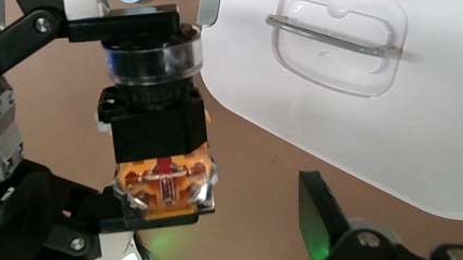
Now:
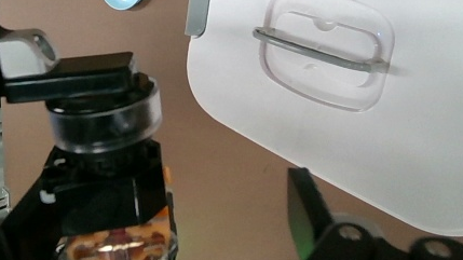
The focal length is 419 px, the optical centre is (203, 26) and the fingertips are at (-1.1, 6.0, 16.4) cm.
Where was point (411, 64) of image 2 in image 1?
[424, 49]
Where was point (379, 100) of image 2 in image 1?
[392, 86]
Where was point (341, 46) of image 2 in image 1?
[354, 34]
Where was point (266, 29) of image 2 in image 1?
[278, 17]
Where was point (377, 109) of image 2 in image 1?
[389, 95]
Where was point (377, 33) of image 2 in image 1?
[390, 20]
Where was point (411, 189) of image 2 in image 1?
[421, 172]
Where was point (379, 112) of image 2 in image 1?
[391, 98]
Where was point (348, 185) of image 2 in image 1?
[356, 168]
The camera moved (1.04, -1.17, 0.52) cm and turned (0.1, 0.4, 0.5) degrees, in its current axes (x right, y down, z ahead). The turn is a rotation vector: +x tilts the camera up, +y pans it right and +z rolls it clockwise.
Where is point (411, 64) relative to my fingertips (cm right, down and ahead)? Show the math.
In image 1: (424, 49)
Lens distortion: small
Corrected for the turn = (424, 49) rotated by (-0.1, -0.4, -0.5) degrees = (420, 48)
Parallax in y = 48 - 64 = -16 px
Pixels from centre = 48 - 26 = 22 px
Depth = (focal length * move down - pixels from centre * move ahead) / parallax = (419 * (-1.17) - 22 * 0.52) / (-16) = (-490.23 - 11.44) / (-16) = -501.67 / (-16) = 31.4 cm
Right of the camera ≈ 15.8 cm
Down from the camera ≈ 2.8 cm
Offset = (right, down, depth) - fingertips = (15.8, 2.8, 31.4) - (-1.1, 6.0, 16.4) = (16.9, -3.2, 15.0) cm
Between the fingers? no
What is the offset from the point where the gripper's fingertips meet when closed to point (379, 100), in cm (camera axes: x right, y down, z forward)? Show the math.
In image 1: (392, 86)
Lens distortion: small
Corrected for the turn = (392, 86) rotated by (-0.1, -0.4, -0.5) degrees = (389, 85)
Parallax in y = 85 - 100 = -15 px
Pixels from centre = 85 - 26 = 59 px
Depth = (focal length * move down - pixels from centre * move ahead) / parallax = (419 * (-1.17) - 59 * 0.52) / (-15) = (-490.23 - 30.68) / (-15) = -520.91 / (-15) = 34.7 cm
Right of the camera = (x - centre x) * depth / focal length = (379 - 203) * 34.7 / 419 = 14.6 cm
Down from the camera = (y - centre y) * depth / focal length = (100 - 26) * 34.7 / 419 = 6.1 cm
Offset = (right, down, depth) - fingertips = (14.6, 6.1, 34.7) - (-1.1, 6.0, 16.4) = (15.7, 0.1, 18.3) cm
Between the fingers? no
